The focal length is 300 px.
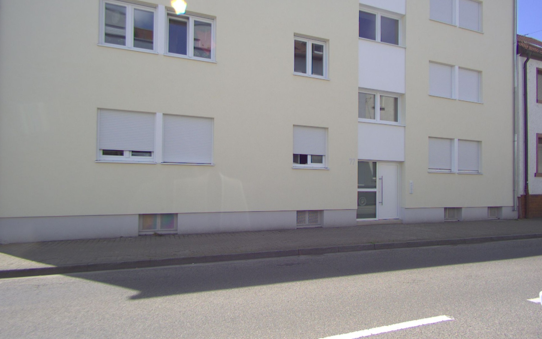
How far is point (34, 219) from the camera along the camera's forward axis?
21.9 ft

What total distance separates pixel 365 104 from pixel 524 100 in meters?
7.00

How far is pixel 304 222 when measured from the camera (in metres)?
8.97

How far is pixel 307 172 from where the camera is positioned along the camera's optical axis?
924cm

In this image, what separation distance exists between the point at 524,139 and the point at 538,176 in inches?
74.5

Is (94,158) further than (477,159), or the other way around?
(477,159)

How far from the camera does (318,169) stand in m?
9.38

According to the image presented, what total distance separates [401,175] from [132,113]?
29.6 ft

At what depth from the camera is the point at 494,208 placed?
12.7m

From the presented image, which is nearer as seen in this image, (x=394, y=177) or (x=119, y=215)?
(x=119, y=215)

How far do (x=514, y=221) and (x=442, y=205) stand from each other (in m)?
2.25

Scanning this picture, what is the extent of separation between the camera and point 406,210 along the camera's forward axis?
10.8m

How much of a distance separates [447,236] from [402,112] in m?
4.69

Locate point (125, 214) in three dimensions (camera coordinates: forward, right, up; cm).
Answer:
(736, -365, -107)

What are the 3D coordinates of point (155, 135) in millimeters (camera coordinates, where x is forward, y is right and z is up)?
(7632, -2993, 837)

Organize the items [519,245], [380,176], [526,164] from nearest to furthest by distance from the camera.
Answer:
[519,245]
[380,176]
[526,164]

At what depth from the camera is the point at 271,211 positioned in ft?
28.9

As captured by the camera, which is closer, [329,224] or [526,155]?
[329,224]

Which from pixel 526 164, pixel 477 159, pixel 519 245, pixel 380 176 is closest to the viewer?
pixel 519 245

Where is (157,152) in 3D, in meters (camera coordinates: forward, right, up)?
(7.66, -2.97, 0.43)

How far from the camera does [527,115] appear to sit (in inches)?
515

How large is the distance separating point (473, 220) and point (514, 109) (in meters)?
5.99

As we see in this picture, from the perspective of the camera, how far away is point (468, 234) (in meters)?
8.21
